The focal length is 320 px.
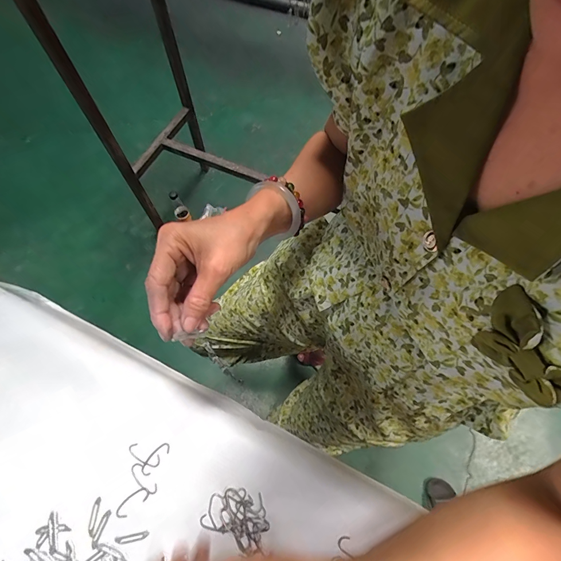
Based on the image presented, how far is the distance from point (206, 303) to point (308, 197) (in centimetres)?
18.3

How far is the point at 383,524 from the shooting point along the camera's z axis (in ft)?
1.075

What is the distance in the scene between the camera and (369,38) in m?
0.223

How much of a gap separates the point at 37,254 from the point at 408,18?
152.8cm

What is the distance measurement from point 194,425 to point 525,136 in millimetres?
385

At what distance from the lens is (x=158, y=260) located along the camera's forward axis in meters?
0.246

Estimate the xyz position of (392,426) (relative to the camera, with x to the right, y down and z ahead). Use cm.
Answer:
(15.4, 20.2, 44.7)

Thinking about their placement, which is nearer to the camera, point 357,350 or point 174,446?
point 174,446

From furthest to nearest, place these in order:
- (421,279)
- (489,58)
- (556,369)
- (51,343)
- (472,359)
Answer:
(51,343) → (421,279) → (472,359) → (556,369) → (489,58)

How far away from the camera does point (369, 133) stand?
11.00 inches

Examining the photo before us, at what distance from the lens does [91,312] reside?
1224 millimetres

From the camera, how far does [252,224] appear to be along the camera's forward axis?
0.279m

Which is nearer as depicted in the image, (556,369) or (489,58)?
(489,58)

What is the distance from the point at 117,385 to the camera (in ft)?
1.283

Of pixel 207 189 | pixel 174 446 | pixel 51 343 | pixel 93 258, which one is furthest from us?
pixel 207 189

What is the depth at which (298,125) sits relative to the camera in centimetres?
170.2

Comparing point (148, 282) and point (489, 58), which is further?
point (148, 282)

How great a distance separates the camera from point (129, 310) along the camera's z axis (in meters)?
1.302

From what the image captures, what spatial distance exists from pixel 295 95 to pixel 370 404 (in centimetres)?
166.6

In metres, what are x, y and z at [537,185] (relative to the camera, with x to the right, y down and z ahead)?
(0.149, -0.055, 0.188)

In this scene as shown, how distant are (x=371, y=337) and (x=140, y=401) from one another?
0.928 ft

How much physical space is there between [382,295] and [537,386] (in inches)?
6.85

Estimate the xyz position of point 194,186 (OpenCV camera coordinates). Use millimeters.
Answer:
(-398, -433, 1492)
